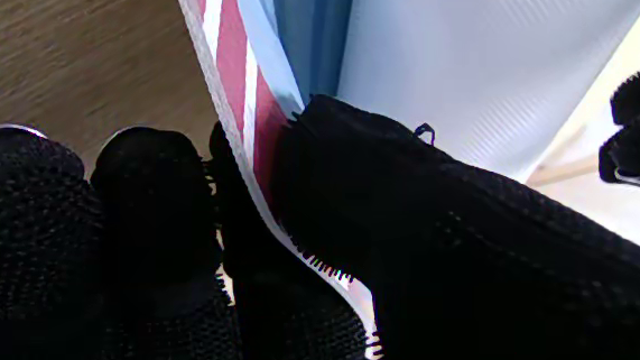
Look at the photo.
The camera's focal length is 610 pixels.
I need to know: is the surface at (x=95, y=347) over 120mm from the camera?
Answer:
nope
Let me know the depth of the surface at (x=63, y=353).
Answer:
It's 72mm away.
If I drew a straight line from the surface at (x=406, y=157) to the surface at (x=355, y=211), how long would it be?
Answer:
Just about 9mm.
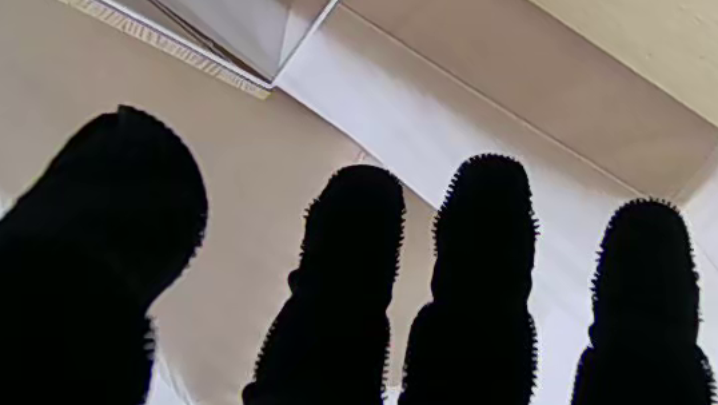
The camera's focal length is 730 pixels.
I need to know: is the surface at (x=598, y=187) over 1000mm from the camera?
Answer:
nope
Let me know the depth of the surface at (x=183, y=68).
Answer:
It's 581mm away.
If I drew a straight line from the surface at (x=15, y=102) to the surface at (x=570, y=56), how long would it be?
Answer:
Just about 441mm.
